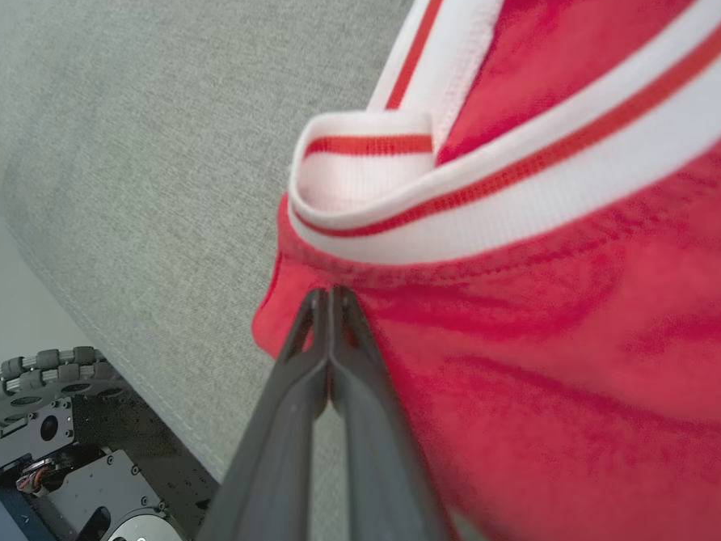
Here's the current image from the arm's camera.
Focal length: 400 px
Point [293, 63] and point [90, 137] differ in depth, and the closer of them is point [293, 63].
From point [166, 192] to point [90, 137] it is 6.8 centimetres.
Point [186, 106] is at a depth of 16.2 centimetres.
Point [40, 128] lies at roughly 19.7 centimetres from the camera.
